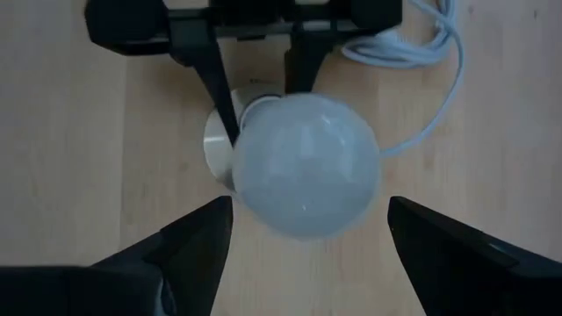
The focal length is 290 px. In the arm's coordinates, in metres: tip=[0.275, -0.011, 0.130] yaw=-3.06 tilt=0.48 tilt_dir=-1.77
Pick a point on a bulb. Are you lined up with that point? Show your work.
Bulb: pixel (307, 167)
Spot straight below the gripper: (311, 208)
Error right in the picture ≈ -0.003 m
Error up in the picture ≈ 0.015 m
Picture right, in the arm's axes = (cos(yaw), sin(yaw)) = (cos(-3.06), sin(-3.06)) = (-0.997, -0.082)
Picture up, in the arm's axes = (-sin(yaw), cos(yaw)) = (0.082, -0.997)
Move = error right × picture right + error up × picture up = -0.003 × (-0.997, -0.082) + 0.015 × (0.082, -0.997) = (0.004, -0.015) m
Target = tip + move = (0.275, -0.011) + (0.004, -0.015) = (0.279, -0.026) m
Length of the move = √(0.004² + (-0.015)²) = 0.016 m
Lined up (within 0.02 m)? 0.016 < 0.02, so yes
